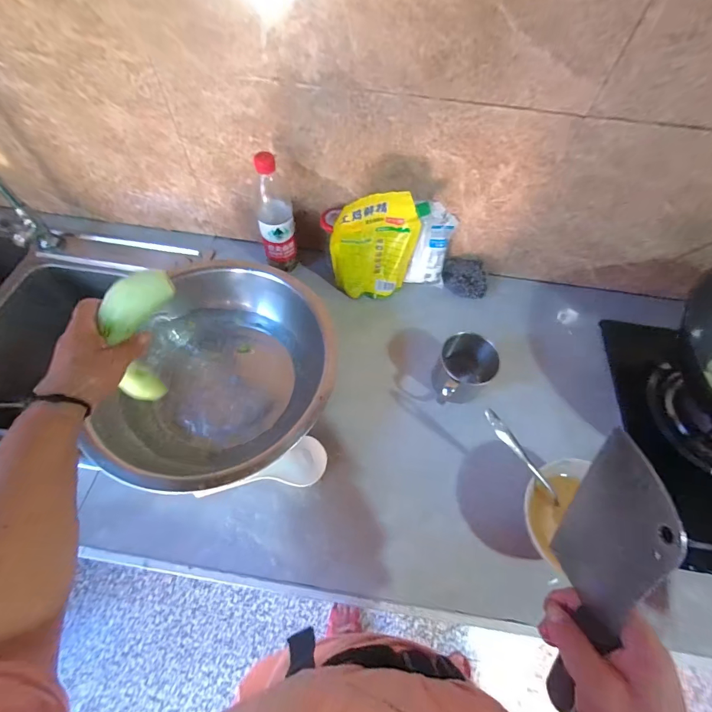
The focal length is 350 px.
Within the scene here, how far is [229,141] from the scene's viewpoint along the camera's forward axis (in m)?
0.572

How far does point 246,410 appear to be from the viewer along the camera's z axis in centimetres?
55.1

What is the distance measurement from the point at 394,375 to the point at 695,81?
0.532 m

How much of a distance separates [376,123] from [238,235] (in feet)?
1.205

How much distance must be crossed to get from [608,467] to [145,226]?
88.5 centimetres

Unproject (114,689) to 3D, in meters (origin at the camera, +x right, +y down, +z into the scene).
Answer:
(-0.689, 0.954, 1.005)

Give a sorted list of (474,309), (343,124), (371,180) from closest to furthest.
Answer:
1. (343,124)
2. (371,180)
3. (474,309)

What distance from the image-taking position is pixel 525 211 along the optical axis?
0.603 metres

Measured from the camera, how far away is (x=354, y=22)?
42.4 cm

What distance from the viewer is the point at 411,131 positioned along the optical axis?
0.522 metres

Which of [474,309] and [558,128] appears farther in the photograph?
[474,309]

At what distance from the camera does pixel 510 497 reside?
0.503 metres

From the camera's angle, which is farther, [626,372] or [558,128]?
[626,372]

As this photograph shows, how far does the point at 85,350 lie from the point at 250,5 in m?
0.449

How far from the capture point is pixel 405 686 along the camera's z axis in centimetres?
26.1

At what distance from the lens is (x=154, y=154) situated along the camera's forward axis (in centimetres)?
60.9

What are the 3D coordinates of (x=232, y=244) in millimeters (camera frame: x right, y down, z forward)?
(-263, -238, 752)

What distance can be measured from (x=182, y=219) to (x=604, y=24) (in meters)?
0.722

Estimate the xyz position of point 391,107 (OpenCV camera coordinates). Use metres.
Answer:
(0.051, -0.353, 0.500)

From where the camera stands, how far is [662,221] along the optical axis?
0.579 m

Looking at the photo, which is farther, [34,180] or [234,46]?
[34,180]

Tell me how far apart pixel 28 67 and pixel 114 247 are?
1.008 ft

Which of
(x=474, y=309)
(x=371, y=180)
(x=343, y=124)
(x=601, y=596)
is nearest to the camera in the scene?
(x=601, y=596)
